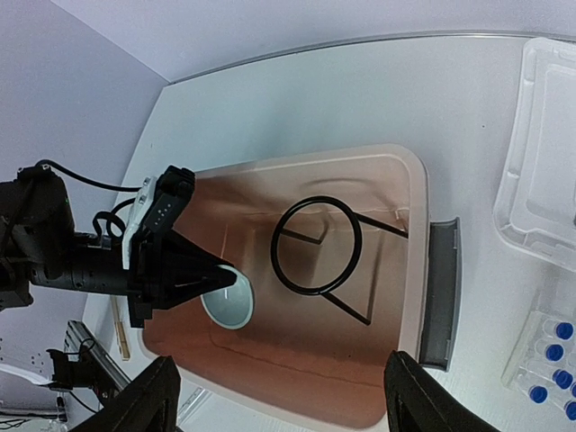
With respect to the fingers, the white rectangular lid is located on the right.
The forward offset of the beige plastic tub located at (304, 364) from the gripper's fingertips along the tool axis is 16.2cm.
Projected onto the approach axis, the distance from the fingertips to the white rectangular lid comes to 16.4cm.
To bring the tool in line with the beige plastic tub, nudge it right.
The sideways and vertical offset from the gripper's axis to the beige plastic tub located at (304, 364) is 3.0cm right and 21.8cm down.
